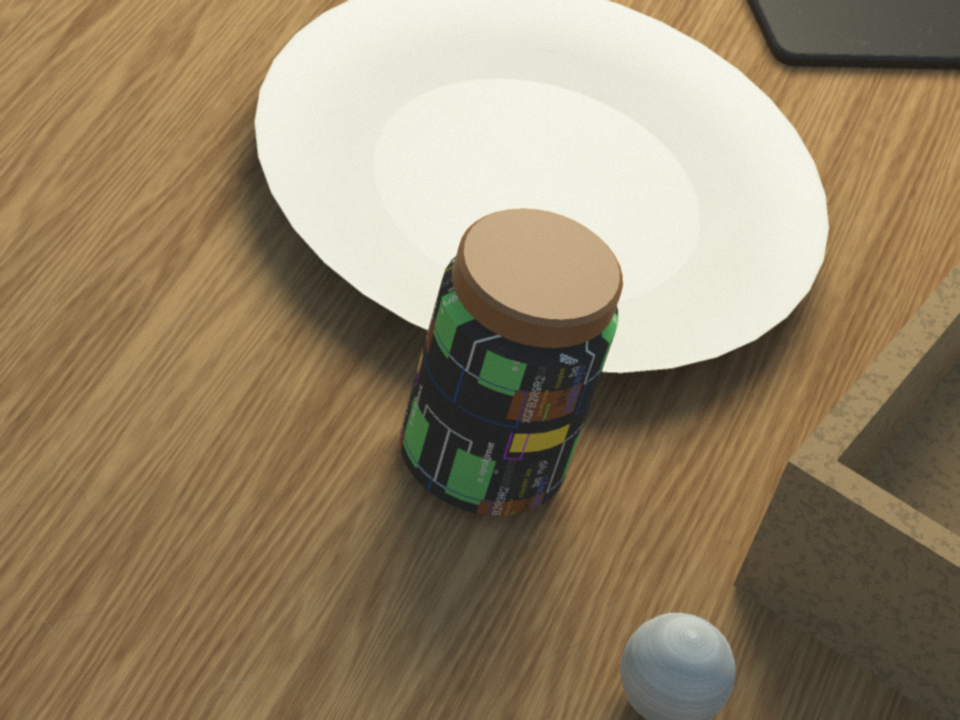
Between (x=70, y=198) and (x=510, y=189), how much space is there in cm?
19.9

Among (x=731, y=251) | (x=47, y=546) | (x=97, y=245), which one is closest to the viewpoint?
(x=47, y=546)

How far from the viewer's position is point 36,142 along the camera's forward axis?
105.4 centimetres

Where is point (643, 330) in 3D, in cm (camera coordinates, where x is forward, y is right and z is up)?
(103.3, 7.0, 1.3)

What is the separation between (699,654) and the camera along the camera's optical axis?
87.4 cm

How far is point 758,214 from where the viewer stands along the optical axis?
1104 millimetres

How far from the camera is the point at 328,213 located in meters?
1.039

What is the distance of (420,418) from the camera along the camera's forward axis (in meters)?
0.937

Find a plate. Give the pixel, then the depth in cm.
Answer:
(552, 133), 112.6 cm

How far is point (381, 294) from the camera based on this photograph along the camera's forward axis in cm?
100.3

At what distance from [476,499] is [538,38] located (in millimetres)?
307

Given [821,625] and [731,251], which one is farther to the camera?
[731,251]

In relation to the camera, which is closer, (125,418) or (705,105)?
(125,418)

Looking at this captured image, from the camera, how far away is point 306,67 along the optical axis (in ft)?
3.612

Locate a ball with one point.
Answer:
[677,668]

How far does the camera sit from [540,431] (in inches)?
36.08

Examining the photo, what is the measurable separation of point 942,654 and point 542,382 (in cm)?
18.5

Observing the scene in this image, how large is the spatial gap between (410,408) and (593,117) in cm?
24.9

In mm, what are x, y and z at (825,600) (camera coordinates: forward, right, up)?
(932, 134, -94)
